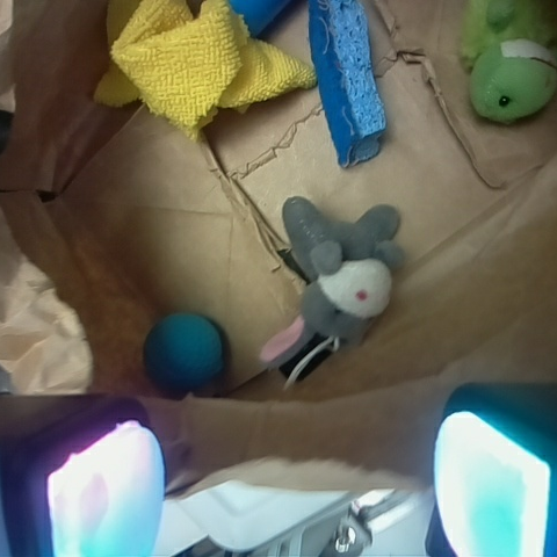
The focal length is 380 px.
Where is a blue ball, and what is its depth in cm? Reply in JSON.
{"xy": [183, 356], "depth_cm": 18.8}
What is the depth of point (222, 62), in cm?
14.4
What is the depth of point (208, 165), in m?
0.19
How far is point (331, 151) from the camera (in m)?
0.19
